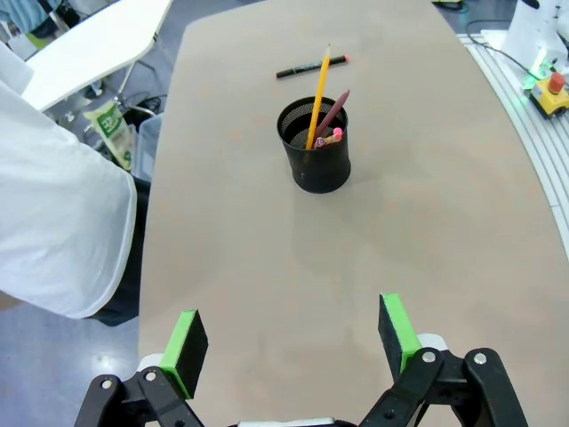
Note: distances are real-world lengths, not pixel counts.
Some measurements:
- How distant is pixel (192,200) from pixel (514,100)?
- around 0.715 m
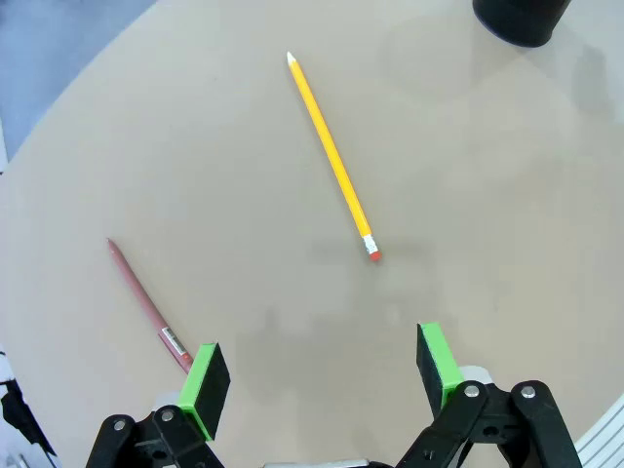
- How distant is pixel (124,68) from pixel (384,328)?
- around 0.359 m
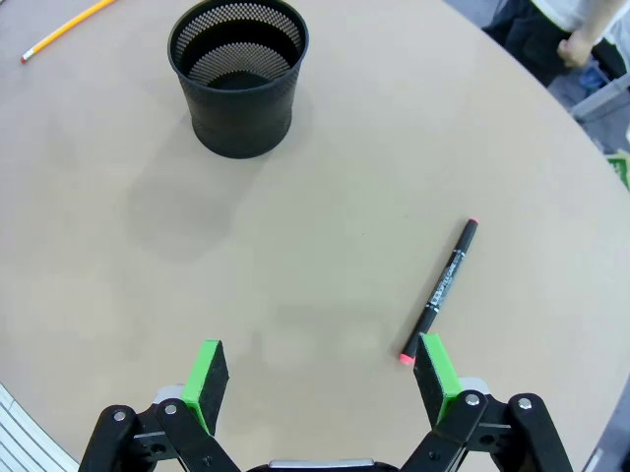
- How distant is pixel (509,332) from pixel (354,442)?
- around 0.167 m
